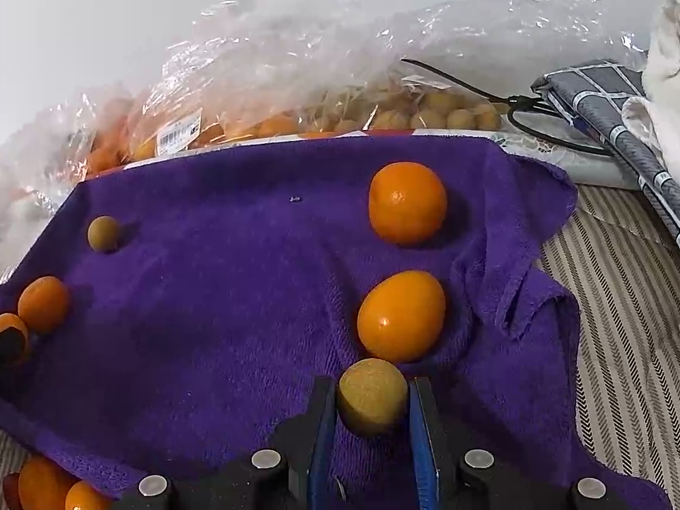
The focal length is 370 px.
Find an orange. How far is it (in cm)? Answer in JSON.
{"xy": [403, 314], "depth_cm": 13.3}
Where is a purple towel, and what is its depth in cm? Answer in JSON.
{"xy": [198, 336], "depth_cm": 16.8}
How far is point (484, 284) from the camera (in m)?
0.143
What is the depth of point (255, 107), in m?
0.268
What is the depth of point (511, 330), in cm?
12.4
